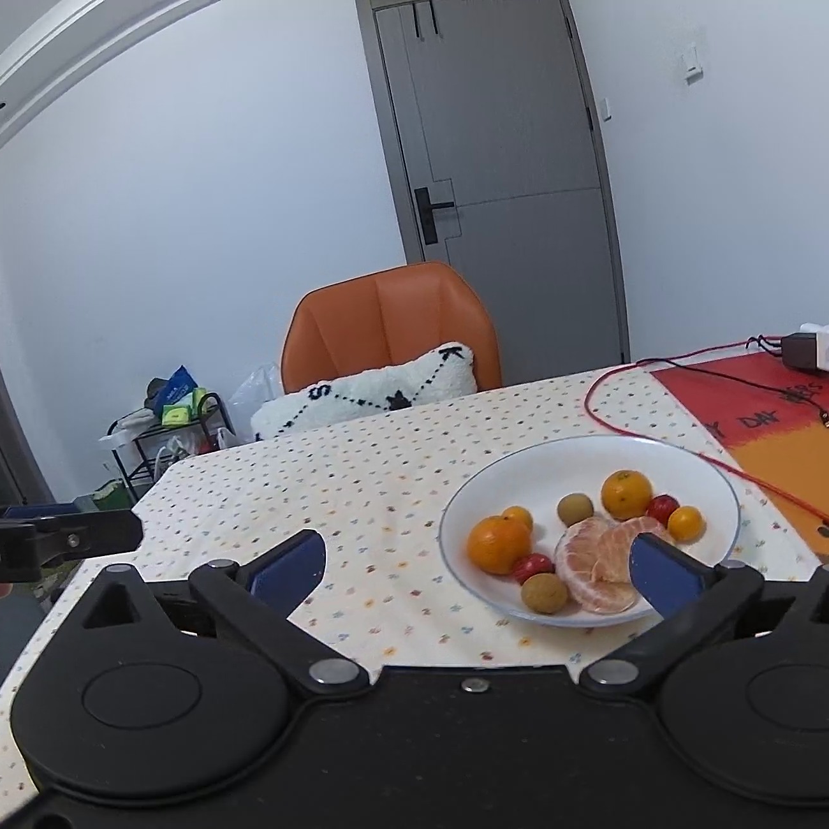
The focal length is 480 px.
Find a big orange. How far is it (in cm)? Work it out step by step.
Pixel: (498, 544)
Edge pixels: (475, 567), (519, 521)
Span in the image = √((519 - 475)² + (567 - 521)²) = 64 px
Actual span ≈ 4.2 cm
Depth = focal length × actual span / span in the image = 480 × 4.2 / 64 = 31.5 cm
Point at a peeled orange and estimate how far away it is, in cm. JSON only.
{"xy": [602, 565], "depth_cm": 26.7}
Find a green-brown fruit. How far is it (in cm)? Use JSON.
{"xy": [575, 509], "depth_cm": 34.1}
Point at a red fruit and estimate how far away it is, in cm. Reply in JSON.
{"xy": [661, 509], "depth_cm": 31.9}
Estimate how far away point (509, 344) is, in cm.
203.2
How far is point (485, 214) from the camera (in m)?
1.81
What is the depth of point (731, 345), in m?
0.65
